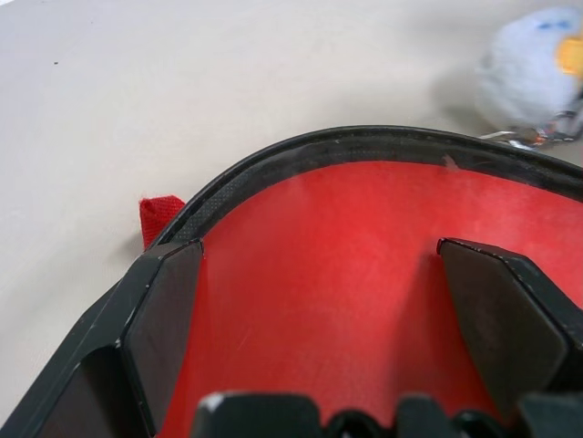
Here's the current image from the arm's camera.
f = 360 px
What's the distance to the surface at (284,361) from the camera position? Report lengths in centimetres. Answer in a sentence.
The camera sees the surface at (284,361) at a depth of 8.9 centimetres.
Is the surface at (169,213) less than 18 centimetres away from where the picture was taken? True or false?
True.
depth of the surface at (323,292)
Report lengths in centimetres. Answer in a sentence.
The surface at (323,292) sits 9.9 centimetres from the camera.
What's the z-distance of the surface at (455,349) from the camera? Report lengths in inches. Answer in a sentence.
Measured from the camera, the surface at (455,349) is 3.5 inches away.
